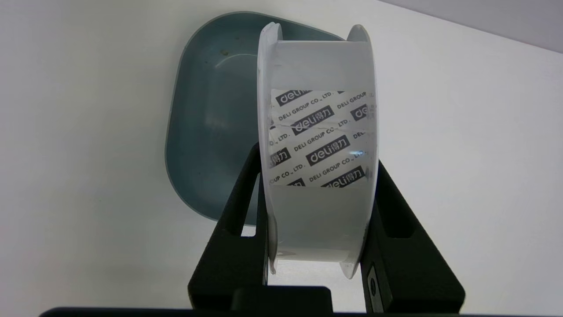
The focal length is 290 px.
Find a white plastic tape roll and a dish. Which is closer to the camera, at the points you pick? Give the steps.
White plastic tape roll: pixel (319, 132), depth ~ 8.0 cm
Dish: pixel (206, 132), depth ~ 19.8 cm
Comparison: 8.0 < 19.8
Closer: white plastic tape roll
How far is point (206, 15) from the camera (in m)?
0.200
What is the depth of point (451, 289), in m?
0.063
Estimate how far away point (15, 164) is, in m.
0.175
